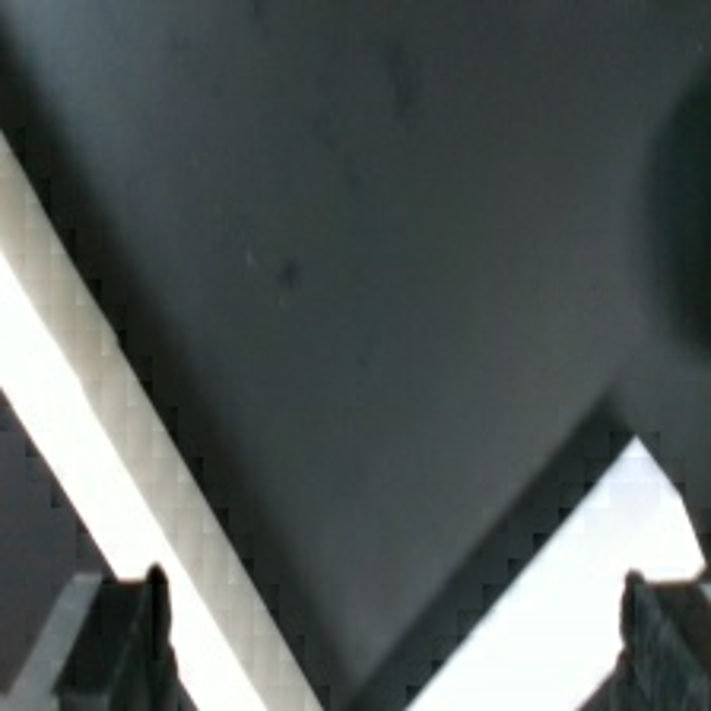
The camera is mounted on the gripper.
Query: Taking depth into account, what's the distance between the spot at (284, 585) and the spot at (534, 614)?
[A] 20 cm
[B] 11 cm
Result: [B]
Query: How far into the scene is the spot at (315, 220), counting from the camera?
[A] 6 cm
[B] 11 cm
[C] 20 cm
Result: [C]
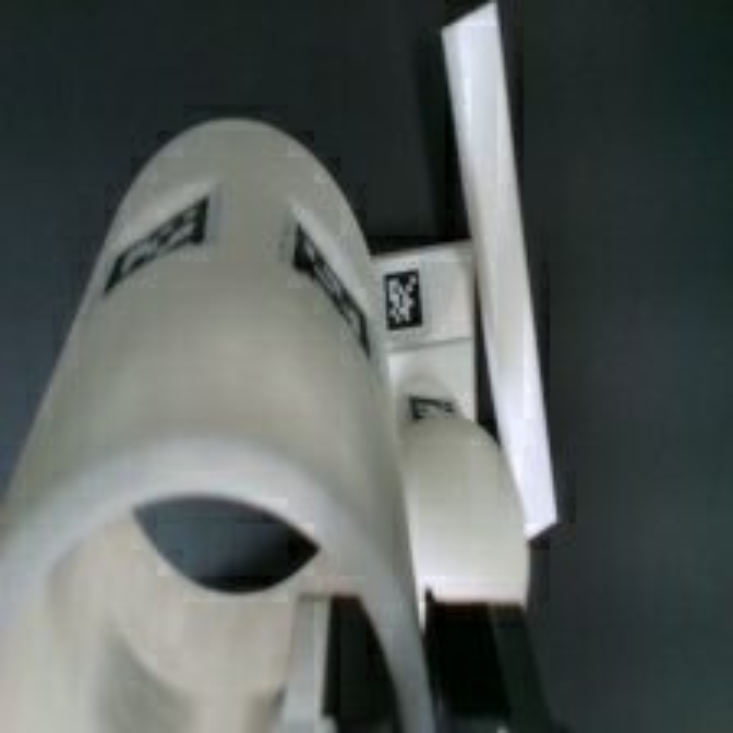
Query: Taking depth into account, what's the distance between the spot at (73, 96) and the spot at (679, 584)?
[A] 41 cm
[B] 261 cm
[C] 141 cm
[D] 76 cm
Result: [A]
Query: How far into the scene is the spot at (698, 564), counting from the camera?
[A] 14 cm
[B] 58 cm
[C] 36 cm
[D] 22 cm
Result: [C]
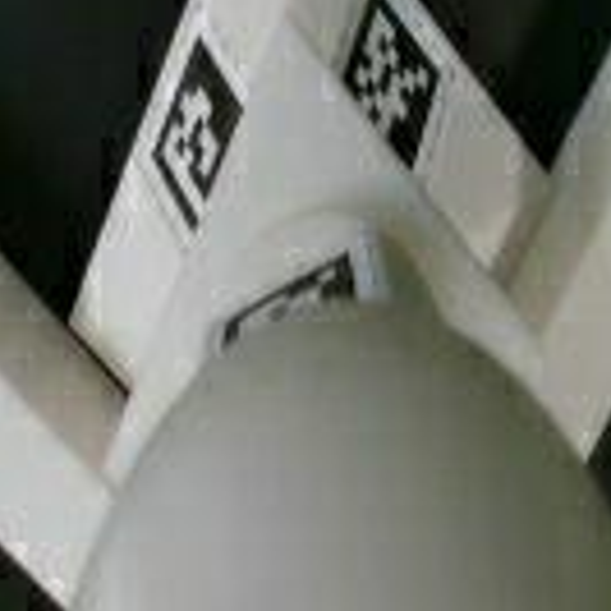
Query: Taking depth into account, what's the distance between the spot at (62, 29) and the spot at (204, 305)?
[A] 8 cm
[B] 16 cm
[C] 11 cm
Result: [A]
Query: How far into the scene is the spot at (581, 259), counting from the camera?
[A] 16 cm
[B] 31 cm
Result: [A]
